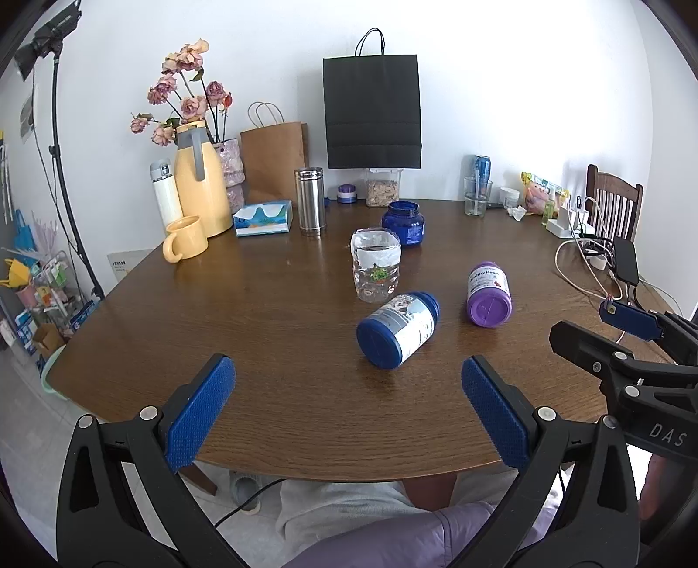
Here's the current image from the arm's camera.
(1) Depth of the tissue box at (x=267, y=217) from the viewer in millimeters? Roughly is fine. Number only.
Solution: 587
(2) I'd like the distance from the camera to the yellow jug at (x=197, y=162). In millimeters, please. Roughly is fine. Number only.
Solution: 503
(3) How about the tissue box at (x=267, y=217), does it exceed 60mm across?
Solution: Yes.
(4) How wide is the dark blue jar at (x=403, y=217), for grasping purposes in millimeters? Roughly is fine. Number only.
Solution: 85
(5) What's the distance to the dark blue jar at (x=403, y=217) from the camera position in millimeters? Roughly is fine. Number only.
Solution: 499
